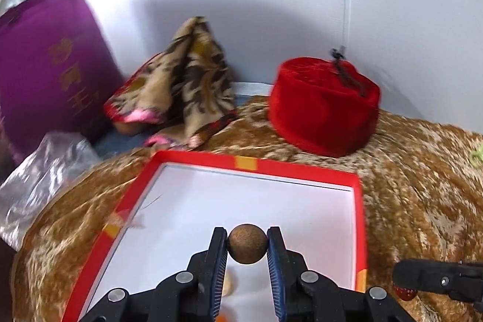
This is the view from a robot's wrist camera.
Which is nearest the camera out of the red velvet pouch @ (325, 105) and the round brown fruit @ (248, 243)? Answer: The round brown fruit
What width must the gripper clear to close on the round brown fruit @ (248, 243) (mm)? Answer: About 19 mm
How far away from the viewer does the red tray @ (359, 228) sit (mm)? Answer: About 203 mm
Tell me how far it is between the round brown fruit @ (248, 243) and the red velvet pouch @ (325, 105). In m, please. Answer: About 0.215 m
